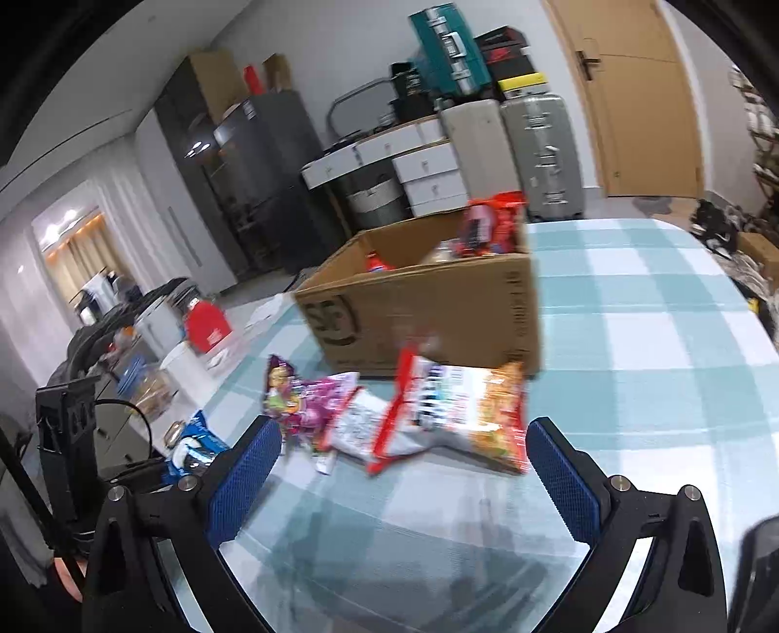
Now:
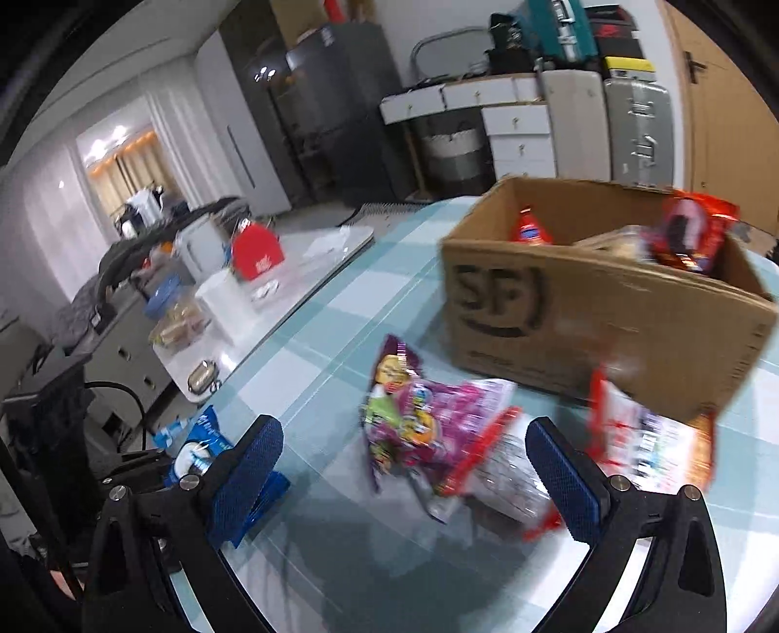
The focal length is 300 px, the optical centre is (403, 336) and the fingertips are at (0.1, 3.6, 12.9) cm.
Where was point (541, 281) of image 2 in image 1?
[346, 301]
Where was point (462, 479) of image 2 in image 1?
[323, 436]
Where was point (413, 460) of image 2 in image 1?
[294, 428]
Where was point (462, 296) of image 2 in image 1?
[315, 323]
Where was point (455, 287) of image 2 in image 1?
[309, 319]
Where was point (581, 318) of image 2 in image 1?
[379, 317]
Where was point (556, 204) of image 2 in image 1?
[394, 244]
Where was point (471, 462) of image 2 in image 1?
[328, 421]
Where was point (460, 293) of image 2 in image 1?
[313, 322]
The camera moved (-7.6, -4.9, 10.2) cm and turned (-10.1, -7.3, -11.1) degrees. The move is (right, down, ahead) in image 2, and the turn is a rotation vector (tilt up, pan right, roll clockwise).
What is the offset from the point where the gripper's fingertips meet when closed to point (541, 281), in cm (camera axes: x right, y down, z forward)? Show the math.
In image 1: (346, 301)
Lens distortion: too large to triangulate
Depth ≈ 14.1 cm
Right of the camera ≈ 7.1 cm
Down from the camera ≈ -2.9 cm
Offset = (right, down, depth) − fingertips = (7.1, -2.9, 14.1) − (0.1, 3.6, 12.9) = (7.0, -6.5, 1.2) cm
Between the fingers? no
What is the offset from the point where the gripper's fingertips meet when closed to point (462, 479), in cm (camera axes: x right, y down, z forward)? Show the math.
In image 1: (323, 436)
Lens distortion: small
Without the rotation = (323, 436) rotated by (10.1, 7.3, 11.1) degrees = (353, 366)
Parallax in y = 366 − 479 = -113 px
Pixels from centre = 366 − 336 = 30 px
Depth = (focal length × move down − pixels from centre × move ahead) ÷ parallax = (300 × (-4.9) − 30 × 10.2) ÷ (-113) = (-1470 − 306) ÷ (-113) = -1776 ÷ (-113) = 15.7 cm
Right of the camera ≈ 3.4 cm
Down from the camera ≈ 8.2 cm
Offset = (right, down, depth) − fingertips = (3.4, 8.2, 15.7) − (0.1, 3.6, 12.9) = (3.3, 4.6, 2.8) cm
Between the fingers? no
